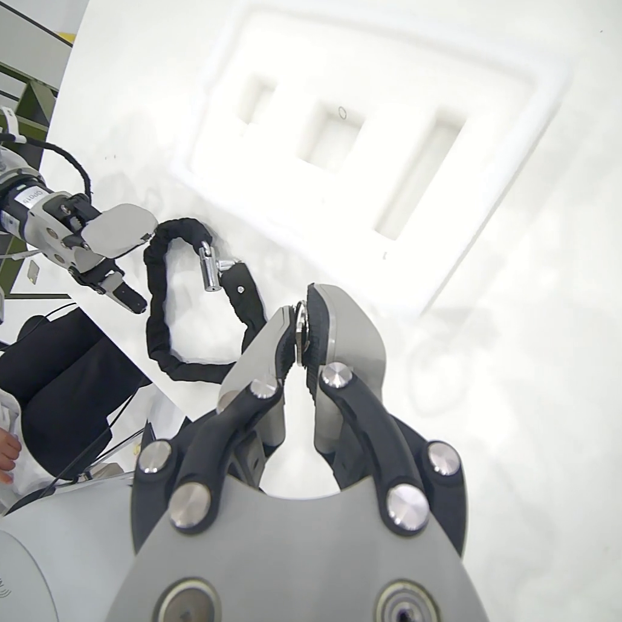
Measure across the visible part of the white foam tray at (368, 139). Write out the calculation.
Actual span ≈ 20.1 cm
Edges: (283, 245), (419, 20)
Span in the image = √((419 - 283)² + (245 - 20)²) = 263 px
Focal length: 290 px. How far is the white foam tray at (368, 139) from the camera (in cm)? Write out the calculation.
Distance from the camera = focal length × actual span / span in the image = 290 × 20.1 / 263 = 22.2 cm
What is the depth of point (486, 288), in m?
0.23
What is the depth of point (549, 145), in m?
0.20
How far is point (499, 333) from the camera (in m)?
0.23
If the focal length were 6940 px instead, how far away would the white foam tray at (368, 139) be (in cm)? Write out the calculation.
Distance from the camera = focal length × actual span / span in the image = 6940 × 20.1 / 263 = 530.4 cm
